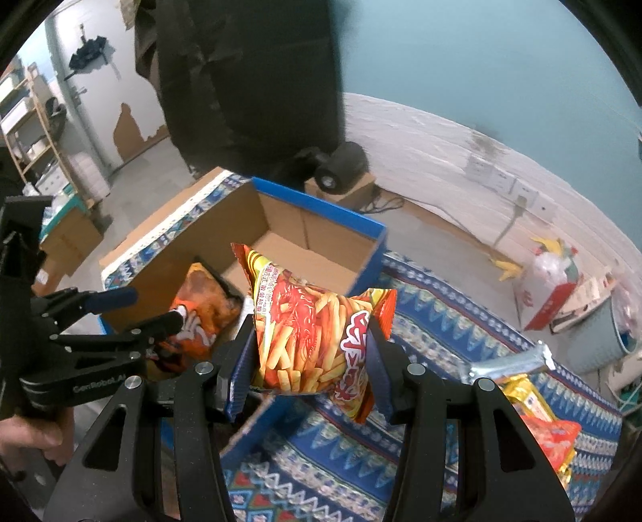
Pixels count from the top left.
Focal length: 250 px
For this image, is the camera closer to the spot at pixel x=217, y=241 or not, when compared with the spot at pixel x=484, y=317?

No.

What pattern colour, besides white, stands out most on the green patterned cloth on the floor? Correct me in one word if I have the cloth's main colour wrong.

Blue

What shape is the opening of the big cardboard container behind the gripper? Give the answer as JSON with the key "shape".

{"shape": "rectangular"}

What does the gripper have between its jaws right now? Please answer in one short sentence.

It is holding a shiny snack bag with fries pictured on it.

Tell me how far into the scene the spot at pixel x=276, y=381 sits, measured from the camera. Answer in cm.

Roughly 9.1 centimetres from the viewpoint.

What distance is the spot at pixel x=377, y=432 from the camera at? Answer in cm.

Its depth is about 22.0 centimetres.

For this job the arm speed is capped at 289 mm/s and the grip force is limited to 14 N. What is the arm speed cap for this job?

289 mm/s

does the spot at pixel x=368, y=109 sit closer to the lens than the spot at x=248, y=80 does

No.

